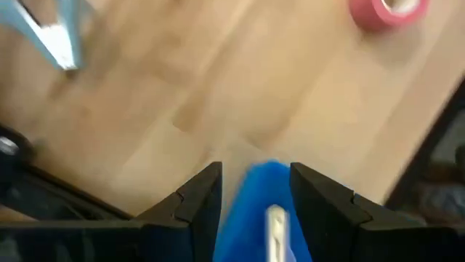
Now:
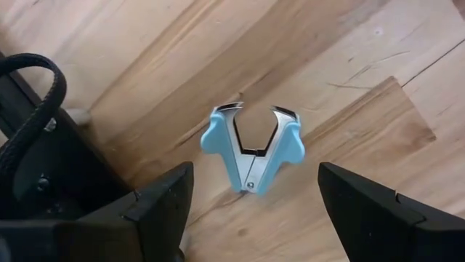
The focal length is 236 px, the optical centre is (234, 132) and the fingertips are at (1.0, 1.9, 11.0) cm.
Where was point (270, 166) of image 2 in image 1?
[72, 35]
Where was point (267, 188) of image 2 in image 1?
[81, 57]
